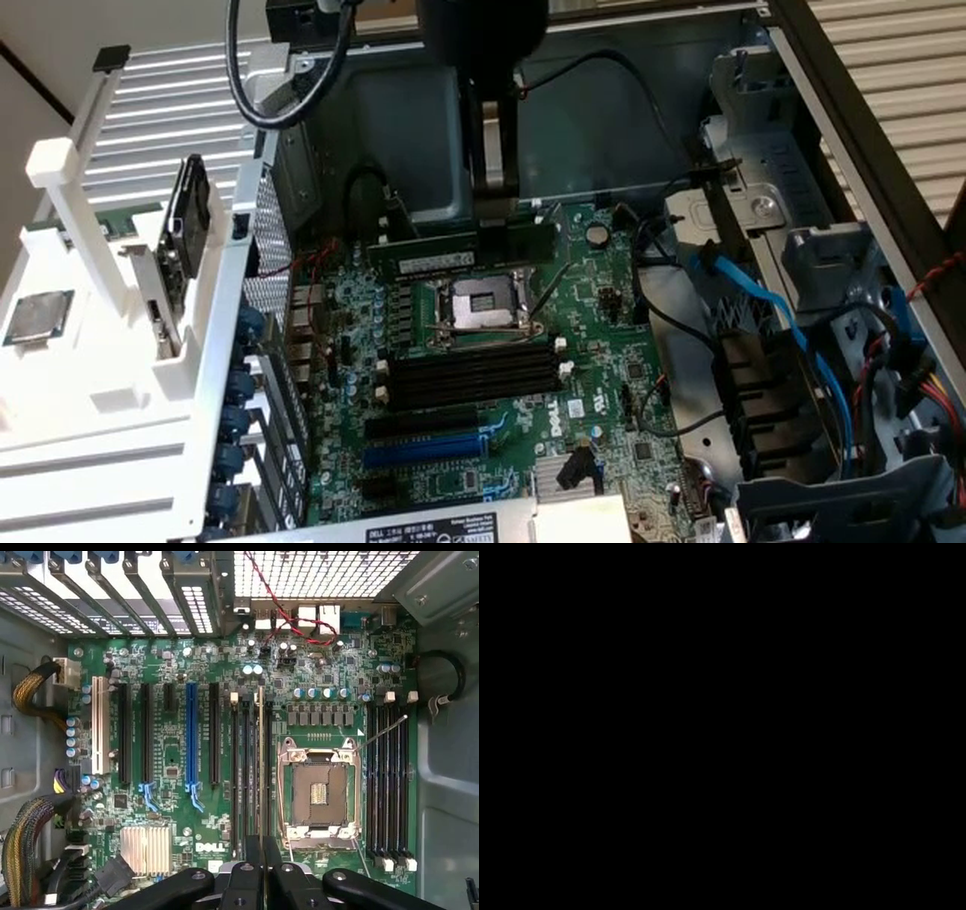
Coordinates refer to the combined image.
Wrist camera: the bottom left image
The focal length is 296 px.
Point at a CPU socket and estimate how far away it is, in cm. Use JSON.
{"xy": [317, 794], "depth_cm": 27.2}
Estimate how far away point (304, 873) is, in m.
0.098
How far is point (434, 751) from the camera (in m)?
0.258
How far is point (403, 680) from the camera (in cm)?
27.3
